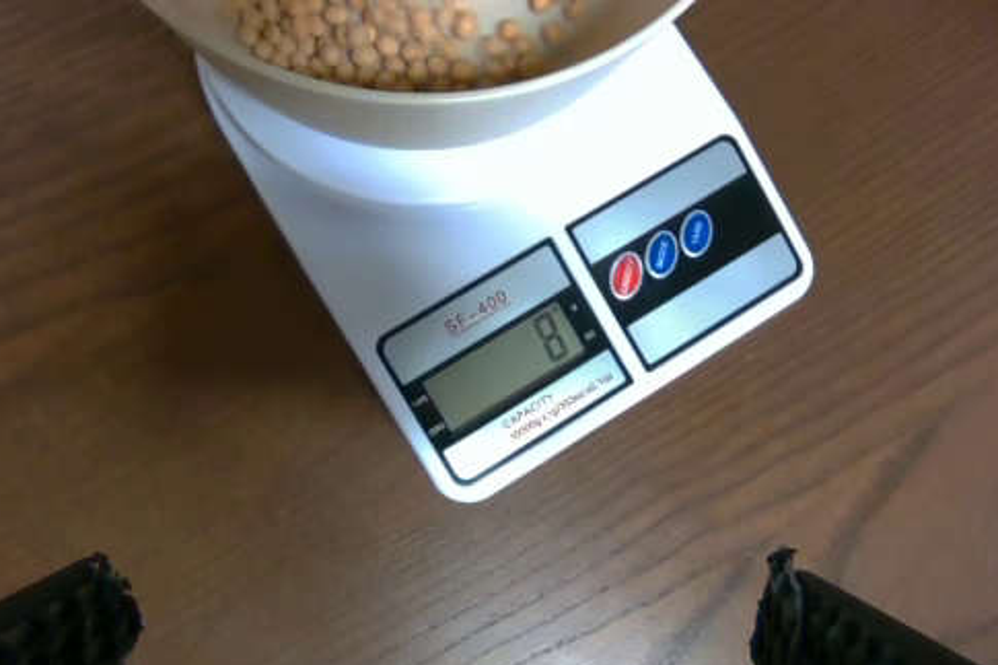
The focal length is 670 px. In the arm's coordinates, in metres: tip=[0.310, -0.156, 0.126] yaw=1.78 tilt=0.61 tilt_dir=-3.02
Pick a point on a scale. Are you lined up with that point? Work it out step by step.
Scale: pixel (542, 264)
Spot straight below the gripper: (424, 529)
Offset right in the picture ≈ 0.037 m
Offset up in the picture ≈ 0.086 m
Picture right, in the arm's axes = (cos(yaw), sin(yaw)) = (cos(1.78), sin(1.78)) = (-0.208, 0.978)
Picture up, in the arm's axes = (-sin(yaw), cos(yaw)) = (-0.978, -0.208)
Move = offset right × picture right + offset up × picture up = 0.037 × (-0.208, 0.978) + 0.086 × (-0.978, -0.208) = (-0.092, 0.018) m
Goal = tip + move = (0.310, -0.156) + (-0.092, 0.018) = (0.218, -0.138) m
Length of the move = √((-0.092)² + 0.018²) = 0.094 m
Lined up (within 0.02 m)? 0.094 ≥ 0.02, so no
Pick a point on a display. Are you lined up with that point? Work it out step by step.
Display: pixel (538, 346)
Spot straight below the gripper: (424, 529)
Offset right in the picture ≈ 0.036 m
Offset up in the picture ≈ 0.060 m
Picture right, in the arm's axes = (cos(yaw), sin(yaw)) = (cos(1.78), sin(1.78)) = (-0.208, 0.978)
Picture up, in the arm's axes = (-sin(yaw), cos(yaw)) = (-0.978, -0.208)
Move = offset right × picture right + offset up × picture up = 0.036 × (-0.208, 0.978) + 0.060 × (-0.978, -0.208) = (-0.066, 0.023) m
Goal = tip + move = (0.310, -0.156) + (-0.066, 0.023) = (0.244, -0.133) m
Length of the move = √((-0.066)² + 0.023²) = 0.070 m
Lined up (within 0.02 m)? 0.070 ≥ 0.02, so no
